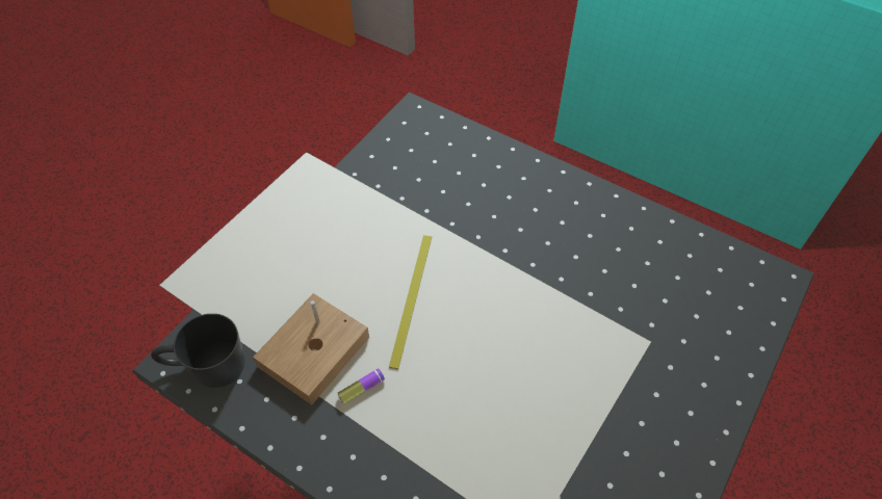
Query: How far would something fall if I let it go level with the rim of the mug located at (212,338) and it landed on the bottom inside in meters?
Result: Approximately 0.065 metres
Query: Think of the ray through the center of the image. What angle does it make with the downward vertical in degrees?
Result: Approximately 36 deg
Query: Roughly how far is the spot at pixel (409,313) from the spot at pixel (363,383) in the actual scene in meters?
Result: Approximately 0.132 metres
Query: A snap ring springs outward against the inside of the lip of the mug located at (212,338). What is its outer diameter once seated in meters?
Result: Approximately 0.081 metres
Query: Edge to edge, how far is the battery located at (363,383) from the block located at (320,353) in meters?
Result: Approximately 0.021 metres
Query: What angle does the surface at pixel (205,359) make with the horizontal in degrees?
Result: Approximately 0 deg
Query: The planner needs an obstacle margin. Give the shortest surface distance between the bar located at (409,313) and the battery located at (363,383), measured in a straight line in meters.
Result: Approximately 0.015 metres
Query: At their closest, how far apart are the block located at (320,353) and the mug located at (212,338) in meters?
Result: Approximately 0.015 metres
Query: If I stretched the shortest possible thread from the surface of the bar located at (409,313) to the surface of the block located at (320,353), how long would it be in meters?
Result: Approximately 0.038 metres
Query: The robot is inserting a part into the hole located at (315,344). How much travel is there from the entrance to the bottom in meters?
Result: Approximately 0.013 metres
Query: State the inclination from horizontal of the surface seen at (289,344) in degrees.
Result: Approximately 0 deg
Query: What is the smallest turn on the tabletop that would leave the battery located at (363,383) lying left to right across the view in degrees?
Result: Approximately 34 deg
